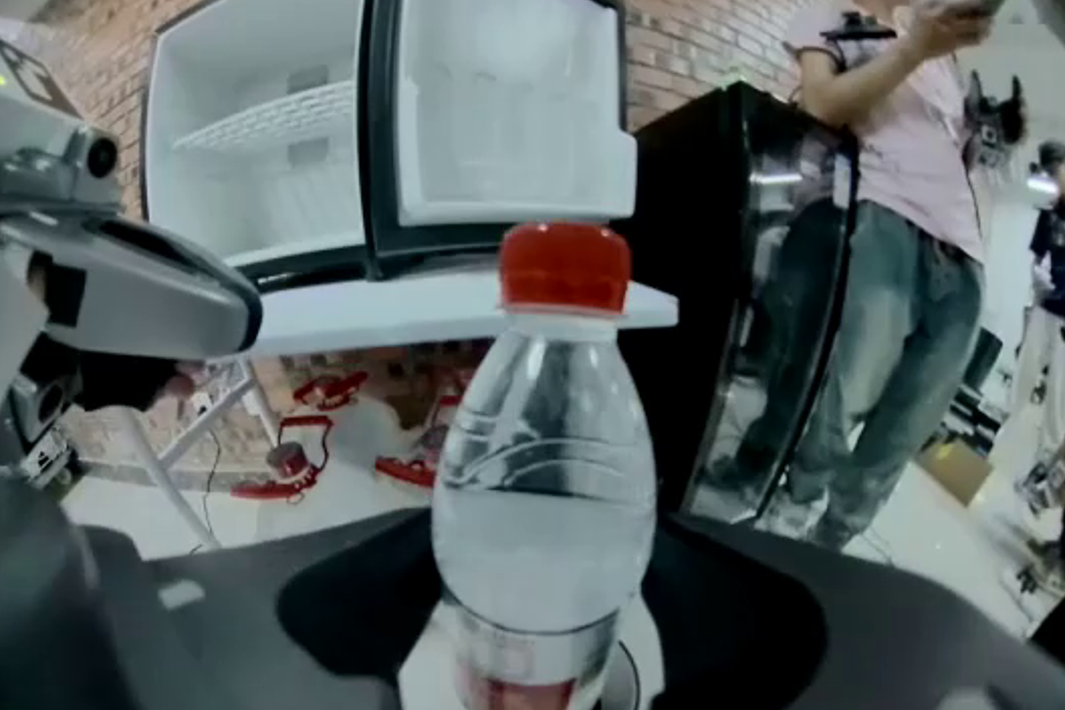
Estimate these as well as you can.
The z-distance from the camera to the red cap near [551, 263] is 6.3 centimetres.
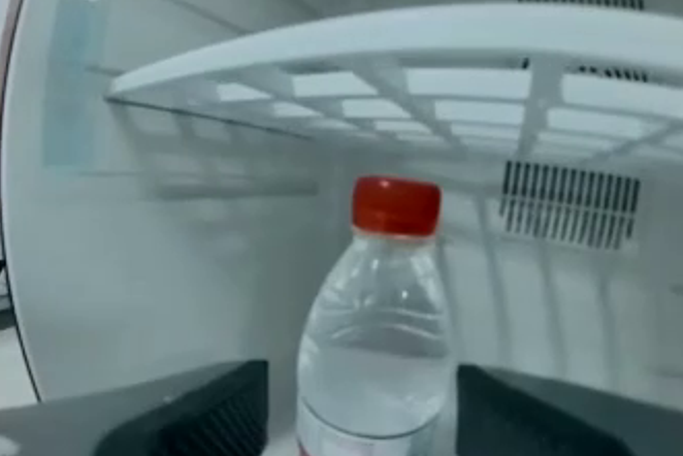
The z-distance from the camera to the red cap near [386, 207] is 10.2 centimetres.
